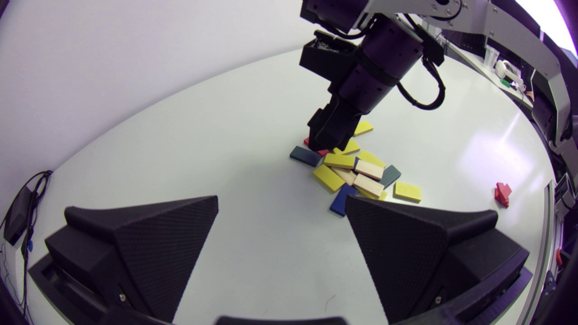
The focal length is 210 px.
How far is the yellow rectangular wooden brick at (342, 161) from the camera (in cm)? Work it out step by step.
Physical span ≈ 4.3 cm
Edges: (324, 159), (354, 163)
Span in pixels = √((354 - 324)² + (163 - 159)²) = 30 px
Depth = focal length · physical span / span in pixels = 210 · 4.3 / 30 = 30.1 cm
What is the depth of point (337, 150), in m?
0.299
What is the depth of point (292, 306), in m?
0.162
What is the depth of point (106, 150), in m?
0.359
